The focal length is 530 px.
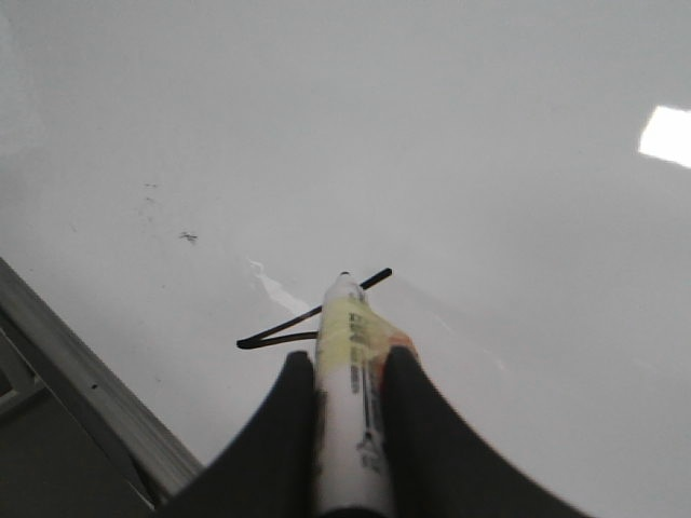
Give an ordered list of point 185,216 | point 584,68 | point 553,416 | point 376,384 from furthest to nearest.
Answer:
1. point 185,216
2. point 584,68
3. point 553,416
4. point 376,384

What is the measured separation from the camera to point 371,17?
0.832 ft

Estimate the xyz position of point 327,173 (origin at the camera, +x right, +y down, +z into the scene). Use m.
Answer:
(-0.010, -0.035, 0.247)

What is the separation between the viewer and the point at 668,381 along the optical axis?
177mm

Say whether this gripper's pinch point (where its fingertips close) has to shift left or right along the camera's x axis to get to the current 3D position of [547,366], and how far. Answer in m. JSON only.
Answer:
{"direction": "right", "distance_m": 0.071}

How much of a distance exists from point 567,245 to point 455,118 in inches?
2.80

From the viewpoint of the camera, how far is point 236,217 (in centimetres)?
26.3

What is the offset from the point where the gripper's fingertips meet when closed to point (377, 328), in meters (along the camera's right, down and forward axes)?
(0.008, -0.007, 0.048)

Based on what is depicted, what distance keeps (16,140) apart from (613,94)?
356mm

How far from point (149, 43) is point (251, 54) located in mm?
77

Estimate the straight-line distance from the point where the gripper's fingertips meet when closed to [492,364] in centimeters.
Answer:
9.9

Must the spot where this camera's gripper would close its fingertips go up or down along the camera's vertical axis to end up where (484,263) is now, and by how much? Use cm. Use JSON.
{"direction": "up", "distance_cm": 2.5}

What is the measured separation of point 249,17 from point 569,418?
0.246m

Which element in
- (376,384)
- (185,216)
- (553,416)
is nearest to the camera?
(376,384)

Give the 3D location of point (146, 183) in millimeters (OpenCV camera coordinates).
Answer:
(-113, -35, 293)

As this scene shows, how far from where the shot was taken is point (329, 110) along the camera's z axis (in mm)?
253

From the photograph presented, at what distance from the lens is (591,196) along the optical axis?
198 mm

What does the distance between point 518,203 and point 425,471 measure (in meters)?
0.156

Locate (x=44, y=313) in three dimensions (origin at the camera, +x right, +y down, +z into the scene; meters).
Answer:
(-0.173, 0.037, 0.302)

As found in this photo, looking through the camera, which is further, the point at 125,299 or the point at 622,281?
the point at 125,299

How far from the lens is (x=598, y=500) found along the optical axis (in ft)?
0.585

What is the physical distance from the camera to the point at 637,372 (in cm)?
18.1

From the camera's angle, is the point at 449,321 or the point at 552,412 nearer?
the point at 552,412

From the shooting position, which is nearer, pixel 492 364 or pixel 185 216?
pixel 492 364

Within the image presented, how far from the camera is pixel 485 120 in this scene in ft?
0.724

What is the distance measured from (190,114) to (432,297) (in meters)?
0.170

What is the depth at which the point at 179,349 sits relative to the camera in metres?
0.261
